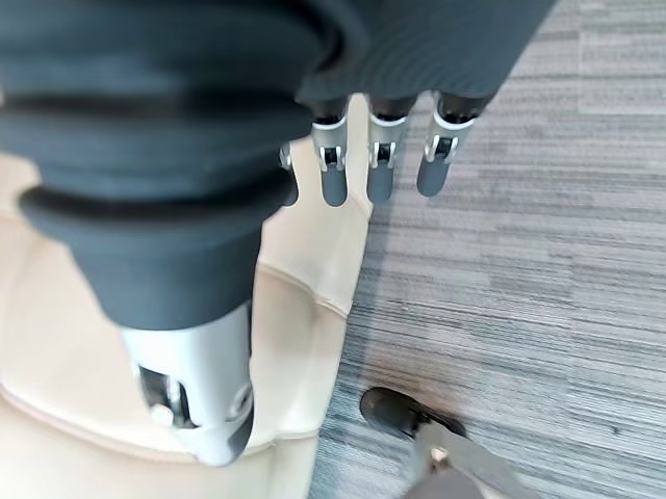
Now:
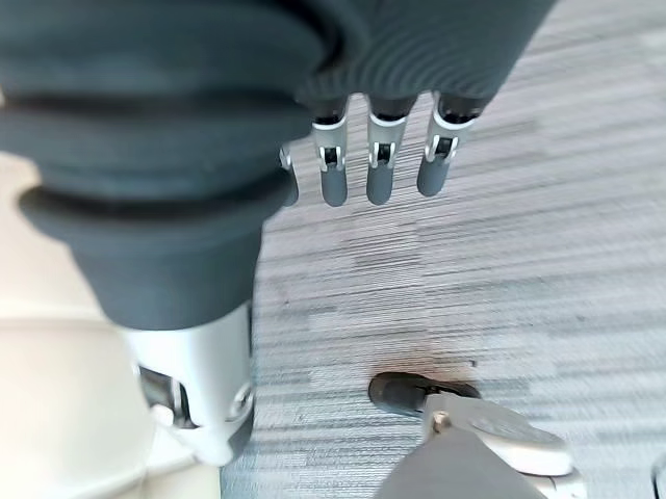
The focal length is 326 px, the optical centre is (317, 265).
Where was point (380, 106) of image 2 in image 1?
on the gripper
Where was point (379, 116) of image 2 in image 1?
on the gripper
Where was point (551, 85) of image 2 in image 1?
out of view
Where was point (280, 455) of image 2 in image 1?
[372, 451]
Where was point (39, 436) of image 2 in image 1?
hidden
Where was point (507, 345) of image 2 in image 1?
[653, 411]
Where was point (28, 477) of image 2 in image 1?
hidden
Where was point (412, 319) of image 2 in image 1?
[550, 357]
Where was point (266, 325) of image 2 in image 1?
[383, 320]
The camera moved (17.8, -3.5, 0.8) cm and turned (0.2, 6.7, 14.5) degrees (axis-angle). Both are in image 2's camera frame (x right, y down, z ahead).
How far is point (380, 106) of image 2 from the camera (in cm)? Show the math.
Match in image 1: it moves with the camera, so can't triangulate
Estimated depth ≈ 11.3 cm
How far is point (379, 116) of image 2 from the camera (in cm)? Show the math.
Match in image 1: it moves with the camera, so can't triangulate
Estimated depth ≈ 12.4 cm
